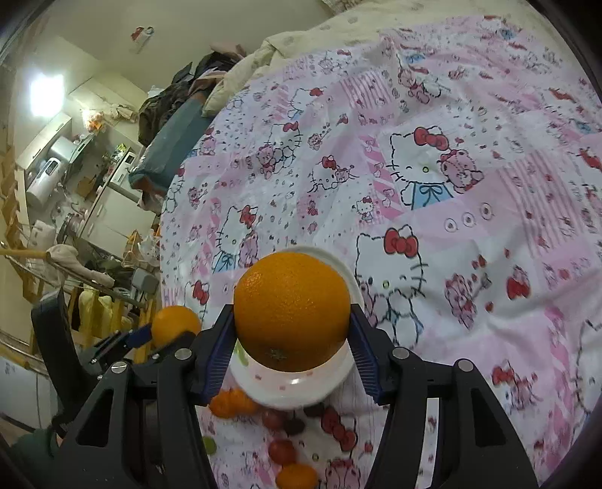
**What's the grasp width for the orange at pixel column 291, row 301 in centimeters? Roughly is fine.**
5 centimetres

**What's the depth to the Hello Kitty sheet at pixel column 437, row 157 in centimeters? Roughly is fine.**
23 centimetres

